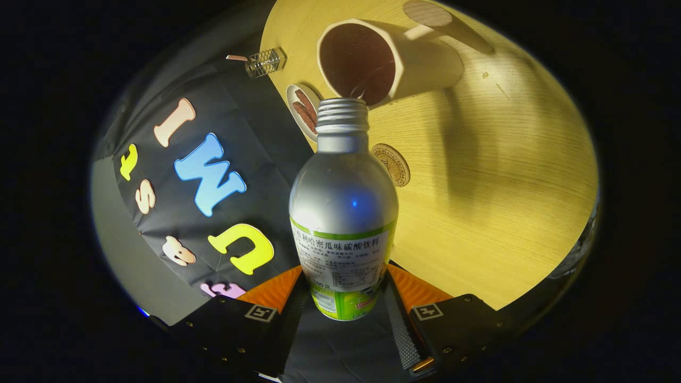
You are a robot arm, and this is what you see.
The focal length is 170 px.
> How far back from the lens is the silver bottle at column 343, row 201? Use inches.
3.0
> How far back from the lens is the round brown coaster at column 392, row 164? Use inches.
13.1
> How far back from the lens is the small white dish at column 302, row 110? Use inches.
16.5
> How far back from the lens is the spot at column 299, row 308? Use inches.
3.9
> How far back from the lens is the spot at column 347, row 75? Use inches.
5.0
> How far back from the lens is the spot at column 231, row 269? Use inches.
28.9
